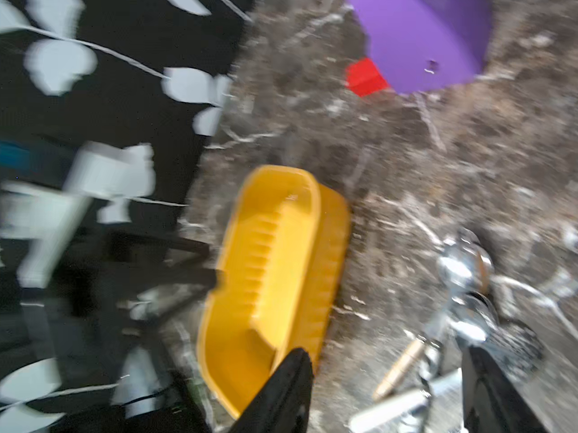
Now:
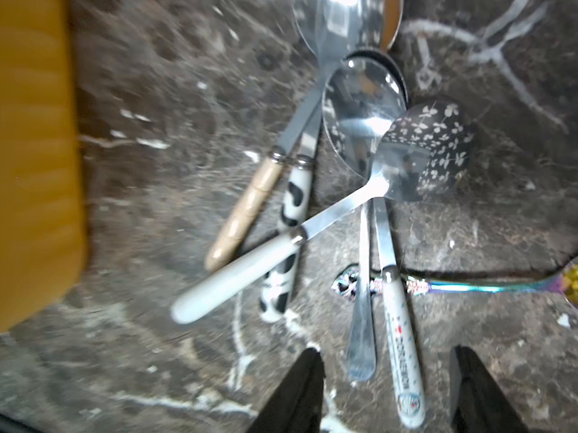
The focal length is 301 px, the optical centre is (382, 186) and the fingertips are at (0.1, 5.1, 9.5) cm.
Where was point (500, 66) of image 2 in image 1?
[555, 311]
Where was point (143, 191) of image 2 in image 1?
[350, 341]
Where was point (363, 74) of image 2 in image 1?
[467, 306]
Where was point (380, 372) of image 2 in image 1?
out of view
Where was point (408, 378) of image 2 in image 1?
out of view
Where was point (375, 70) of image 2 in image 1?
[475, 302]
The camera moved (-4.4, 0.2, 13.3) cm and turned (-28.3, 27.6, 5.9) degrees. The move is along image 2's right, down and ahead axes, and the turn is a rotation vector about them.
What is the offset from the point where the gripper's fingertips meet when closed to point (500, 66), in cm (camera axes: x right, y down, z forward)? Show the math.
Match in image 1: (555, 311)
Lens distortion: small
With the camera's turn undone = (555, 311) rotated by (28.3, -27.6, -5.9) degrees = (390, 140)
Shift in x = 390 - 500 = -110 px
Pixels from centre = 390 - 382 = 8 px
Depth = (focal length × move right - pixels from centre × move ahead) / shift = (301 × (-4.4) - 8 × 13.3) / (-110) = (-1324.4 - 106.4) / (-110) = -1430.8 / (-110) = 13.0 cm
Right of the camera ≈ 5.1 cm
Down from the camera ≈ -4.8 cm
From the fingertips = (right, down, depth) - fingertips = (5.1, -4.8, 13.0) - (0.1, 5.1, 9.5) = (5.0, -9.9, 3.5) cm
Between the fingers? no
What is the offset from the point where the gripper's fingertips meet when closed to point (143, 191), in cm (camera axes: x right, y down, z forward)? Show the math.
Match in image 1: (350, 341)
Lens distortion: small
With the camera's turn undone = (350, 341) rotated by (28.3, -27.6, -5.9) degrees = (205, 199)
Shift in x = 205 - 143 = 62 px
Pixels from centre = 205 - 382 = -177 px
Depth = (focal length × move right - pixels from centre × move ahead) / shift = (301 × (-4.4) - (-177) × 13.3) / 62 = (-1324.4 - (-2354.1)) / 62 = 1029.7 / 62 = 16.6 cm
Right of the camera = (x - centre x) × depth / focal length = (143 - 382) × 16.6 / 301 = -13.2 cm
Down from the camera = (y - centre y) × depth / focal length = (191 - 186) × 16.6 / 301 = 0.3 cm
From the fingertips = (right, down, depth) - fingertips = (-13.2, 0.3, 16.6) - (0.1, 5.1, 9.5) = (-13.3, -4.8, 7.1) cm
Between the fingers? no
